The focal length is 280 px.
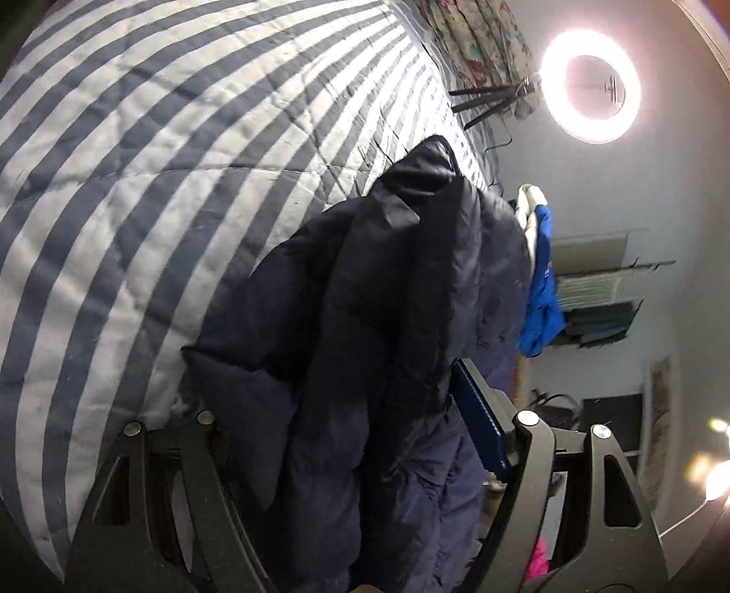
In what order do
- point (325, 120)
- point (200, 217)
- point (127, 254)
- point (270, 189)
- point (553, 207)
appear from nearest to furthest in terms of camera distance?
point (127, 254) < point (200, 217) < point (270, 189) < point (325, 120) < point (553, 207)

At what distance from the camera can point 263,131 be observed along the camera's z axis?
0.440ft

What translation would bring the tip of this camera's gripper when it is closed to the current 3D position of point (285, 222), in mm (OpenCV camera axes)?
(-44, -72, 15)

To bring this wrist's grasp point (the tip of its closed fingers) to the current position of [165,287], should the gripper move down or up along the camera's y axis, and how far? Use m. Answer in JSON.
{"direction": "up", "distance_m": 0.036}

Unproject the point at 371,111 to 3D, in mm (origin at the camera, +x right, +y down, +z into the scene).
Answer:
(5, -173, 232)

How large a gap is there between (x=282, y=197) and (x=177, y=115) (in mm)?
76

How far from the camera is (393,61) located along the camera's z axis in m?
0.296

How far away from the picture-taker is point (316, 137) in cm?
17.0

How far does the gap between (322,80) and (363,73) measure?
0.271 feet

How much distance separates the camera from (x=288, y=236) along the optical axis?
14.6cm

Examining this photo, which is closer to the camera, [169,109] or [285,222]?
[169,109]

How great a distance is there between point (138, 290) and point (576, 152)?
6.948 ft

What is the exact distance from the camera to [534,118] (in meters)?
1.221

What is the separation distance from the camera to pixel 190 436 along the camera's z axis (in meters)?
0.061

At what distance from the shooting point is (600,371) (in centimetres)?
244.7

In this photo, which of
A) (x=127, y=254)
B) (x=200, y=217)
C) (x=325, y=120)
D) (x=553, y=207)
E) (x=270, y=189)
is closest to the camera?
(x=127, y=254)

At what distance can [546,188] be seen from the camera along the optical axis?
64.78 inches

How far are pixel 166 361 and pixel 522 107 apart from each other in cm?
132.1

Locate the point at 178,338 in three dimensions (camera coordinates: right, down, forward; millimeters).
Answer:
(-75, 19, 93)

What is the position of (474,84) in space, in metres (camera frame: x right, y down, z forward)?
(0.437, -0.832, 0.843)

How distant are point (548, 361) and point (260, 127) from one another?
12.476 feet

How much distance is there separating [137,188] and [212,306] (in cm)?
6.2

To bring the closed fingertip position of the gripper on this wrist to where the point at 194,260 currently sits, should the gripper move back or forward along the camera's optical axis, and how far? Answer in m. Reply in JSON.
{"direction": "back", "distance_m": 0.029}

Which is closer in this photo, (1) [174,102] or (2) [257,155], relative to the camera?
(1) [174,102]

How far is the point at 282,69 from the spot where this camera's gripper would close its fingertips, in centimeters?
19.7

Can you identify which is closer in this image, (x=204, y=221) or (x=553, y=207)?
(x=204, y=221)

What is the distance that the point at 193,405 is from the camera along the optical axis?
94mm
